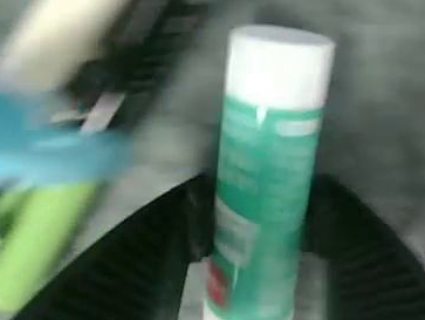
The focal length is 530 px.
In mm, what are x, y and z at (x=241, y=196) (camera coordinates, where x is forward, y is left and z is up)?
(106, -6, -7)

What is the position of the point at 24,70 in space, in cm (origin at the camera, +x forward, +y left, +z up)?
(10.9, 3.8, 1.8)

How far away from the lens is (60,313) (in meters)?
0.089

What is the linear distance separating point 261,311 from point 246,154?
0.036 m

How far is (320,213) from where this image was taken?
0.110 m

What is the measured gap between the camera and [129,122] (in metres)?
0.114

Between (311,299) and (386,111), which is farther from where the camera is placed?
(311,299)

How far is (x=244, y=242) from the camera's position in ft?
0.361

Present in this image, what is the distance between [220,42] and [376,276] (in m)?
0.054

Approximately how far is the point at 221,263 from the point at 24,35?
61 mm

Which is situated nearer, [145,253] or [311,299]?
[145,253]

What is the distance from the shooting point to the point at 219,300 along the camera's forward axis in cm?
11.9

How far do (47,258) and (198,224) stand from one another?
36 millimetres

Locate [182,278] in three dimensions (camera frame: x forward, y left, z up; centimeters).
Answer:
(11.1, 0.6, -2.4)

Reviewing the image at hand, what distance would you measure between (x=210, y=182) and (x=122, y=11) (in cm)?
4.1

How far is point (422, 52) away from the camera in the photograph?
0.343ft

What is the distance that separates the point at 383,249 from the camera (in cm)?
10.1

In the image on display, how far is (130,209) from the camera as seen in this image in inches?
4.89

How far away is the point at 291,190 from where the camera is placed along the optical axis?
0.342ft

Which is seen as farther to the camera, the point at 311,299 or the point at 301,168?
the point at 311,299

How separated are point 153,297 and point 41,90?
0.159ft
